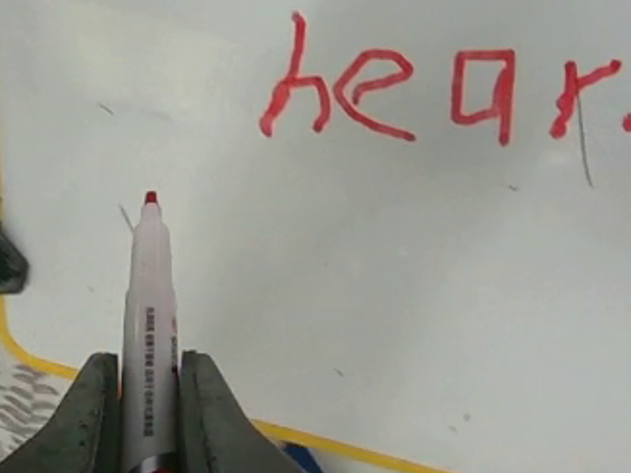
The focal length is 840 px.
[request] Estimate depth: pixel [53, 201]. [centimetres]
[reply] 27.9 centimetres
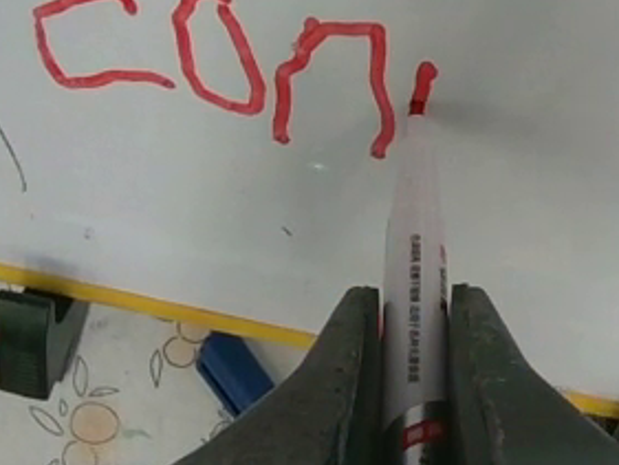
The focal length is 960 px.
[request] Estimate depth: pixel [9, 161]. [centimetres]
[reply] 22.7 centimetres
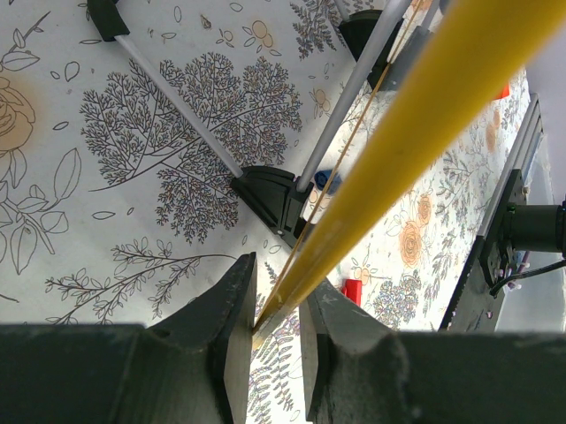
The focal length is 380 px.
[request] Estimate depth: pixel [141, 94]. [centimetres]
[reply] 16.6 centimetres
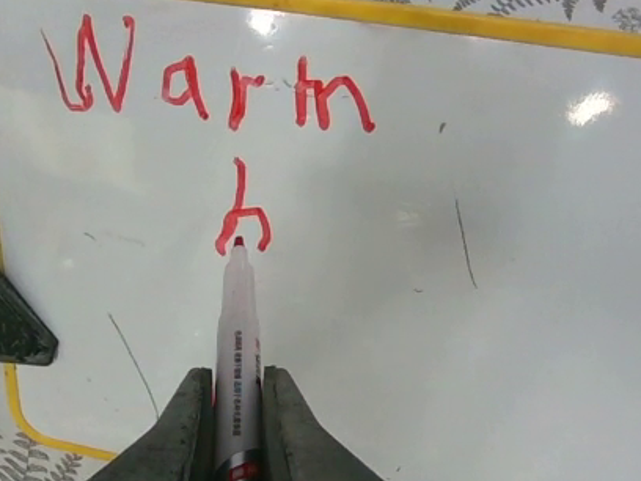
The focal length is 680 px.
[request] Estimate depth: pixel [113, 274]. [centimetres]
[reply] 26.0 centimetres
